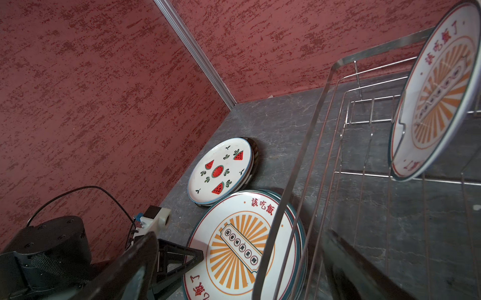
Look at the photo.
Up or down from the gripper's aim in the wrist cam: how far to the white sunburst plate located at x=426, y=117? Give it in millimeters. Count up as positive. +28
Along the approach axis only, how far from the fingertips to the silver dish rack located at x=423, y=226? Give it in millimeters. 76
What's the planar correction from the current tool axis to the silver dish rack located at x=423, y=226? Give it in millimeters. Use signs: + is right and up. [+225, -85]
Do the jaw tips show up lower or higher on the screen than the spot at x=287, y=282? higher
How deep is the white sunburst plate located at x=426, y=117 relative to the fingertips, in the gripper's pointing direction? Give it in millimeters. 121
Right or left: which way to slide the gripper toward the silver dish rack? right
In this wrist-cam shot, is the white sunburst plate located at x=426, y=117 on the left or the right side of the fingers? right
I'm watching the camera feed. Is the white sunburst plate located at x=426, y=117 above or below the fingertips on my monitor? above
